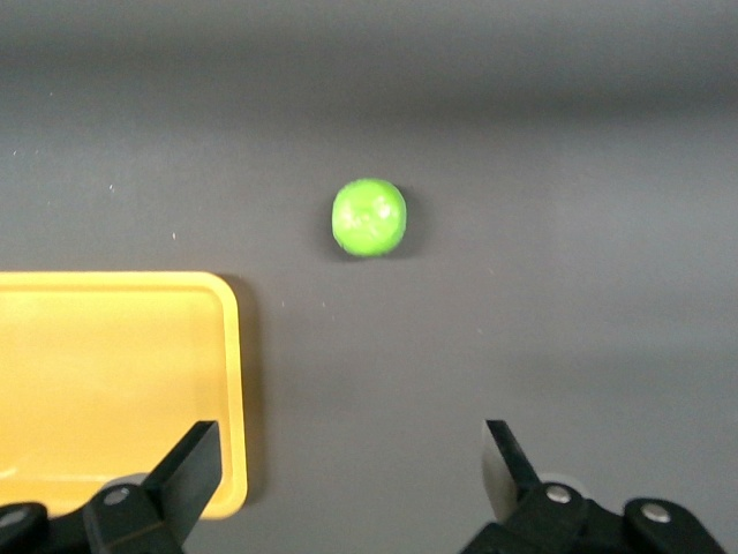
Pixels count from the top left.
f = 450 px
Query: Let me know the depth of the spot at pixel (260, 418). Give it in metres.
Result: 0.488 metres
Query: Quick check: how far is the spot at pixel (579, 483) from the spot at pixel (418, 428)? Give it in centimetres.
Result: 18.8 centimetres
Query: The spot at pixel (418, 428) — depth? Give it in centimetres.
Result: 48.3 centimetres
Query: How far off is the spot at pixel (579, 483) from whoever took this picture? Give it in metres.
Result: 0.485 metres
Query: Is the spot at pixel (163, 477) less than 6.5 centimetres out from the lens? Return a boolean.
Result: False
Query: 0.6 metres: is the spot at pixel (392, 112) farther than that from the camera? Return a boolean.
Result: False
